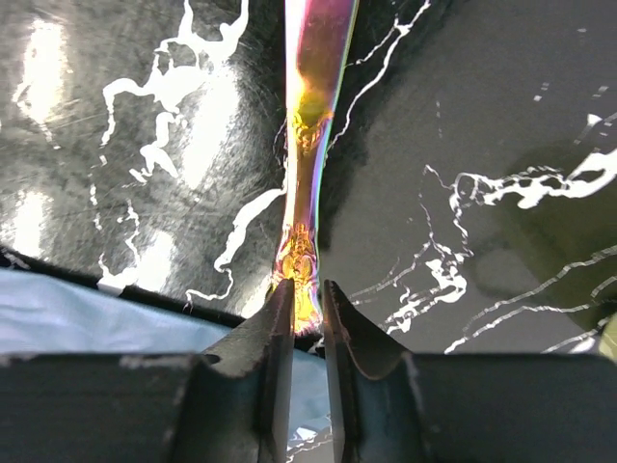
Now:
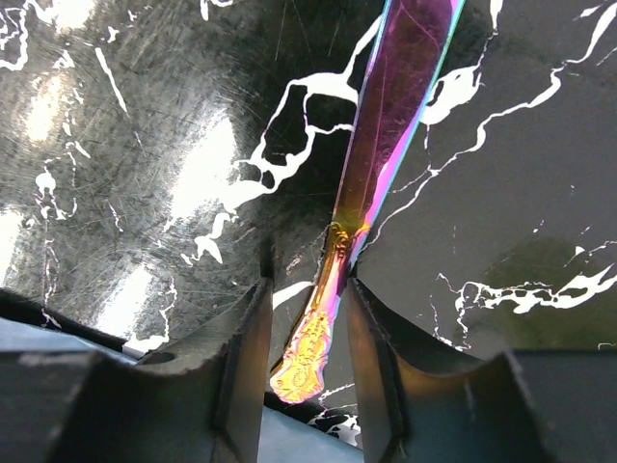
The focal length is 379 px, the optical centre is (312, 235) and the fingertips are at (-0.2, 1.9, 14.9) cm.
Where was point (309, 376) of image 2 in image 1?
[303, 302]
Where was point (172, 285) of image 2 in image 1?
[130, 208]
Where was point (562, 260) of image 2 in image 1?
[572, 136]
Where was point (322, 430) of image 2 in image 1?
[322, 357]
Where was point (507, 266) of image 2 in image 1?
[506, 149]
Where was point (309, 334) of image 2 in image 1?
[293, 253]
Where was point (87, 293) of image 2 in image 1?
[43, 227]
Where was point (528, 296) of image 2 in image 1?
[534, 185]
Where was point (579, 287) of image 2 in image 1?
[596, 169]
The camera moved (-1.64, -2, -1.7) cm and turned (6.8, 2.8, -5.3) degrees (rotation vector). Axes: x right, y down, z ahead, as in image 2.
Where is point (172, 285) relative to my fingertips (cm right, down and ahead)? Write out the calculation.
In image 1: (130, 208)
Lens distortion: small
With the camera's turn undone = (130, 208) rotated by (-6.8, -2.8, 5.3) degrees = (109, 235)
Disparity in x = 109 - 172 = -63 px
Pixels from centre = 109 - 312 = -203 px
Depth = (focal length * move right - pixels from centre * move ahead) / disparity = (379 * (-1.64) - (-203) * (-1.7)) / (-63) = (-621.56 - 345.1) / (-63) = -966.66 / (-63) = 15.3 cm
Right of the camera = (x - centre x) * depth / focal length = (172 - 312) * 15.3 / 379 = -5.7 cm
Down from the camera = (y - centre y) * depth / focal length = (285 - 235) * 15.3 / 379 = 2.0 cm
Offset = (right, down, depth) - fingertips = (-5.7, 2.0, 15.3) - (-0.2, 1.9, 14.9) = (-5.5, 0.1, 0.4) cm
Is that point where the fingertips would close? no
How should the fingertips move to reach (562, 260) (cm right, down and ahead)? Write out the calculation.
In image 1: (572, 136)
Lens distortion: small
With the camera's turn undone = (572, 136) rotated by (-6.8, -2.8, 5.3) degrees = (546, 207)
Disparity in y = 207 - 260 = -53 px
Pixels from centre = 207 - 235 = -28 px
Depth = (focal length * move down - pixels from centre * move ahead) / disparity = (379 * (-2) - (-28) * (-1.7)) / (-53) = (-758 - 47.6) / (-53) = -805.6 / (-53) = 15.2 cm
Right of the camera: about 10.2 cm
Down from the camera: about 1.0 cm
Offset = (right, down, depth) - fingertips = (10.2, 1.0, 15.2) - (-0.2, 1.9, 14.9) = (10.4, -0.9, 0.3) cm
Is that point where the fingertips would close? no
